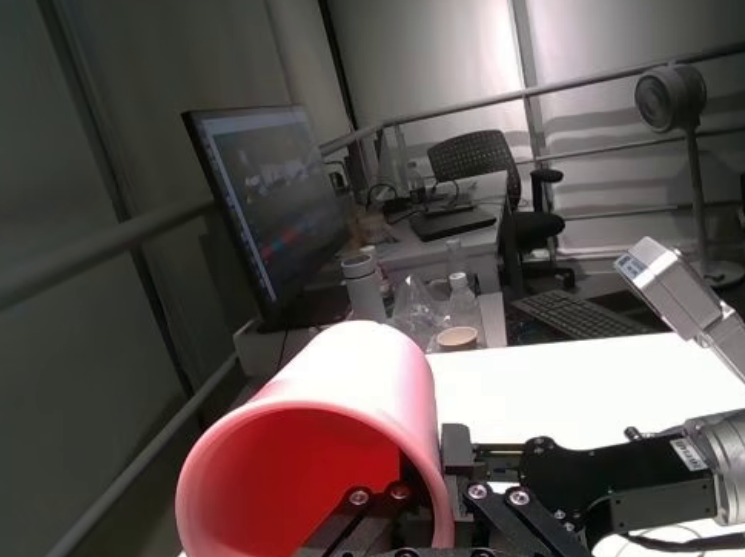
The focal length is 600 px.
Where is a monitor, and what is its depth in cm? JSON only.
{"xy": [258, 154], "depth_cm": 121.0}
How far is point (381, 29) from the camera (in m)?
3.25
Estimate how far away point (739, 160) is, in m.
2.96
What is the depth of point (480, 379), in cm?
72.3
